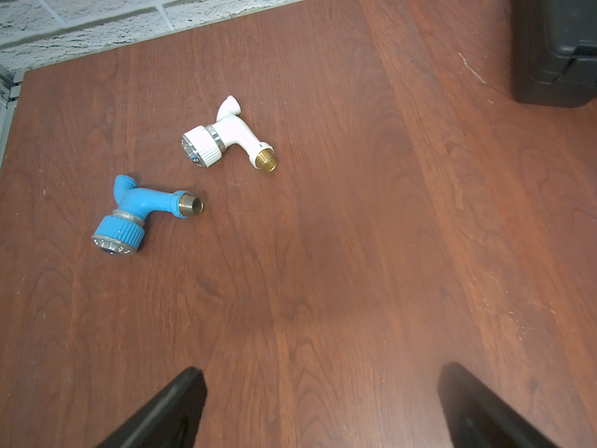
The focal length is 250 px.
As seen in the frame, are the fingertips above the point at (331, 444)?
yes
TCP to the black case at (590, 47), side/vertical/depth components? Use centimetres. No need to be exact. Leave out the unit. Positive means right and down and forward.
[24, -12, 21]
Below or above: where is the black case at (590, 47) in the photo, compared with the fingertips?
above
